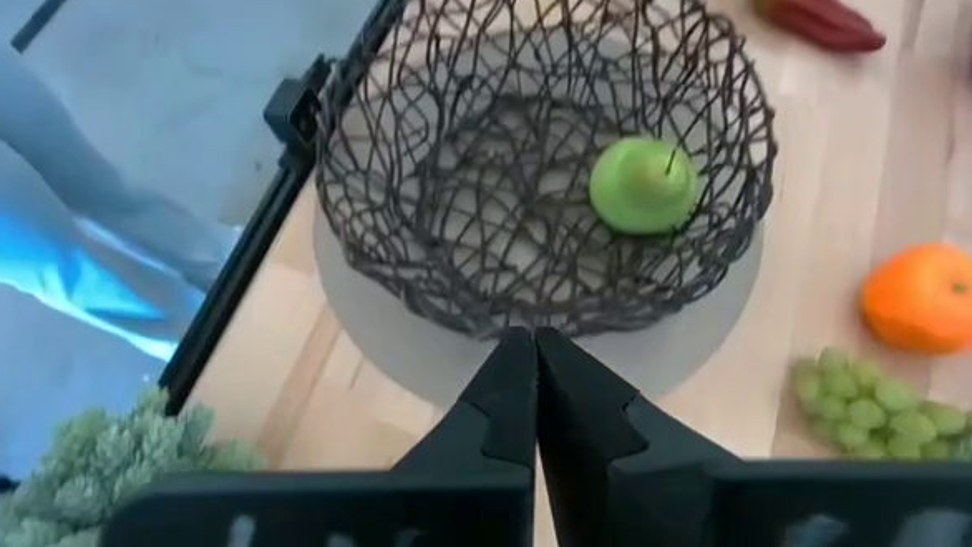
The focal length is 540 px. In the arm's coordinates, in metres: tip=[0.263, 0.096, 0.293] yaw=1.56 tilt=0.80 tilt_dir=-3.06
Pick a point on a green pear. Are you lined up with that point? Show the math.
Green pear: at (642, 178)
Going straight down, the gripper lands at: (535, 463)
Error right in the picture ≈ 0.081 m
Error up in the picture ≈ 0.182 m
Picture right, in the arm's axes = (cos(yaw), sin(yaw)) = (cos(1.56), sin(1.56)) = (0.011, 1.000)
Picture up, in the arm's axes = (-sin(yaw), cos(yaw)) = (-1.000, 0.011)
Move = error right × picture right + error up × picture up = 0.081 × (0.011, 1.000) + 0.182 × (-1.000, 0.011) = (-0.181, 0.083) m
New position = tip + move = (0.263, 0.096) + (-0.181, 0.083) = (0.082, 0.179) m
Length of the move = √((-0.181)² + 0.083²) = 0.199 m
Lined up (within 0.02 m)? 0.199 ≥ 0.02, so no
